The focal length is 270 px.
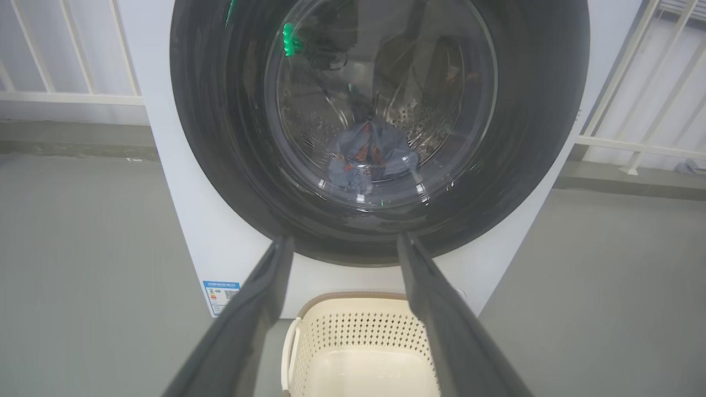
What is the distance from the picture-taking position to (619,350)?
62.3 centimetres

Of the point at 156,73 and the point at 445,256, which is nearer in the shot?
the point at 156,73

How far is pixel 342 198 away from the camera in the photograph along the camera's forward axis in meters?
0.45

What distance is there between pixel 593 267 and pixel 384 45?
101.7cm

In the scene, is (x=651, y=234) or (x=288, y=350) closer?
(x=288, y=350)

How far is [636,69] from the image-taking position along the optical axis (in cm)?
117.7

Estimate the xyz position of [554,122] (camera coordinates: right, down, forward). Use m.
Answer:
(0.264, -0.115, 0.349)

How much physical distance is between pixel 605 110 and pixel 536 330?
1.30 meters

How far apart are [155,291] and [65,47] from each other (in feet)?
3.31

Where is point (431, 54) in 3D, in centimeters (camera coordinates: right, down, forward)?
(10.3, -21.0, 36.0)

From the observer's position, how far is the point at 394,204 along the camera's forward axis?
0.46 meters

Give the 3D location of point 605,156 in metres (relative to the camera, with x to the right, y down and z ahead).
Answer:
(1.386, -0.296, 1.439)

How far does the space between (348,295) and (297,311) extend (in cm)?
13.9

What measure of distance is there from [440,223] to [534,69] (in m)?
0.24

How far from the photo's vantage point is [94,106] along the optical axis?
1092 millimetres

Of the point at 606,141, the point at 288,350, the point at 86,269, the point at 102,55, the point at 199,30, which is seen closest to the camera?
the point at 199,30

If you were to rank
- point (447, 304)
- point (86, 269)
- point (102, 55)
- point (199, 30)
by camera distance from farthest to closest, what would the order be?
point (102, 55)
point (86, 269)
point (199, 30)
point (447, 304)

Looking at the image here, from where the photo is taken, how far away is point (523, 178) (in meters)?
0.39

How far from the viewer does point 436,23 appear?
0.33 meters

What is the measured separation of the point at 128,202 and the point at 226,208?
0.75 meters

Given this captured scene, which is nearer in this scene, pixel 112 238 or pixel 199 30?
pixel 199 30

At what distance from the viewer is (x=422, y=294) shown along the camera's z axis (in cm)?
8.5

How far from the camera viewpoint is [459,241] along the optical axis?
17.94 inches
